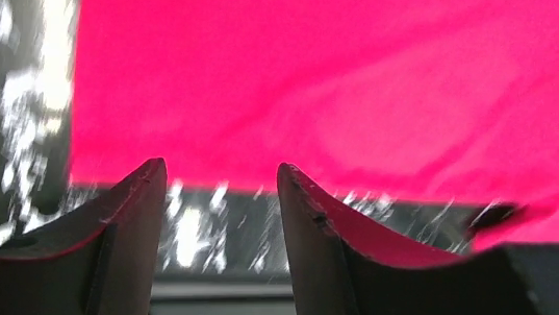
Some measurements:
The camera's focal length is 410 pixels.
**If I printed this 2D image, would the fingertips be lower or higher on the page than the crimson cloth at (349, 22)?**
lower

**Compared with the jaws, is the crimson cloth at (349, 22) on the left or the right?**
right

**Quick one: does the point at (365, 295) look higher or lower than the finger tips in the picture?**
lower

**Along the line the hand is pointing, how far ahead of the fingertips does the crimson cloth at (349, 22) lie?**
131mm

